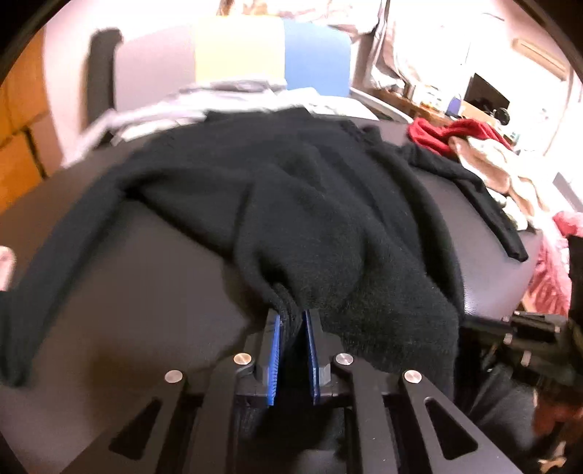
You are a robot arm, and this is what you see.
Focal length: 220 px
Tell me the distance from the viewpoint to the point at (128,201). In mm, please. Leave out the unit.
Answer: 210
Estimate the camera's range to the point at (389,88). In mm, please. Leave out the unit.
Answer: 1027
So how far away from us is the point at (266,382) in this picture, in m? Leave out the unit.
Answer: 0.070
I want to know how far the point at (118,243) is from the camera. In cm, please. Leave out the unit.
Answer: 17.4
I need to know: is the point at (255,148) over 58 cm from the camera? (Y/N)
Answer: N
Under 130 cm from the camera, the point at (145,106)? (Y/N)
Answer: Y
